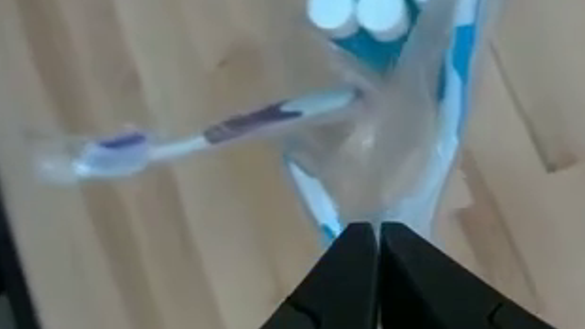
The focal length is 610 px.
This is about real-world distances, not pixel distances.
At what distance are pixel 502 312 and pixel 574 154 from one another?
0.302 m

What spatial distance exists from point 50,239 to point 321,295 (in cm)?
42.0

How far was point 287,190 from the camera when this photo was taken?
1.296 ft

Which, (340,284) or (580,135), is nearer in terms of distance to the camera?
(340,284)

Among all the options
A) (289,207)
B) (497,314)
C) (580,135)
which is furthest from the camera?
(289,207)

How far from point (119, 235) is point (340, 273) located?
1.233 ft

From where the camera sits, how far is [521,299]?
0.346 m

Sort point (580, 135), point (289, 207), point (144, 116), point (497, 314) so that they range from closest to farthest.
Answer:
point (497, 314)
point (580, 135)
point (289, 207)
point (144, 116)

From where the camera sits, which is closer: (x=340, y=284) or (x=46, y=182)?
(x=340, y=284)

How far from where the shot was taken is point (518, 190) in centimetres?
34.8

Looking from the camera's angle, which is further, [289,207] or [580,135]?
[289,207]

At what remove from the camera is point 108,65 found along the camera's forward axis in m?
0.442

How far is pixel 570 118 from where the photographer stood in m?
0.339

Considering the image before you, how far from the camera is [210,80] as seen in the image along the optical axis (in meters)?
0.415

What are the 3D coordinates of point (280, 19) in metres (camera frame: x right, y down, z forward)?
(-0.007, -0.094, 0.399)

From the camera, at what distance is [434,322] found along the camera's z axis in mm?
71

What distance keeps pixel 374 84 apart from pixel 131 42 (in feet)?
0.584

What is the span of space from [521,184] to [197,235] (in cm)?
21.0

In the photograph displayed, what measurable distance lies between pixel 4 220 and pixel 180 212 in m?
0.146

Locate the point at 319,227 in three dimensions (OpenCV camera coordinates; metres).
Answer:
(0.018, 0.039, 0.386)

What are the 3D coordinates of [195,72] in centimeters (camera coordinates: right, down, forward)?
(-6.5, -6.2, 41.9)

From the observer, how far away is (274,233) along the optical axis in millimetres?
397

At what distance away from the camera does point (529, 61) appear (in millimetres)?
347
